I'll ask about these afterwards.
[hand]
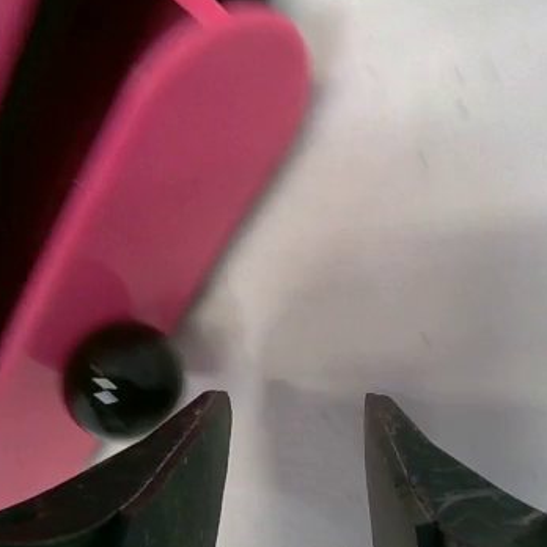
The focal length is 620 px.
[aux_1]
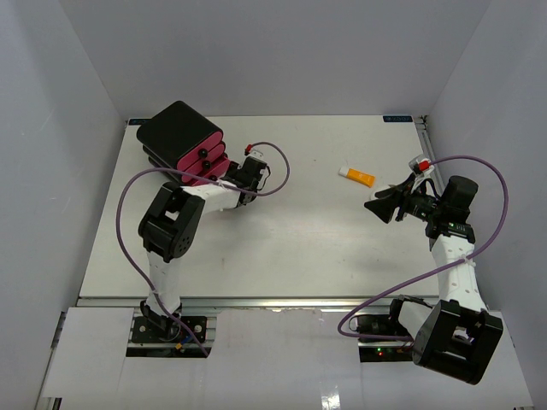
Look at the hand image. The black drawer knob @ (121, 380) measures 3 cm across.
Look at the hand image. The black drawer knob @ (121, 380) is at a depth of 14 cm.
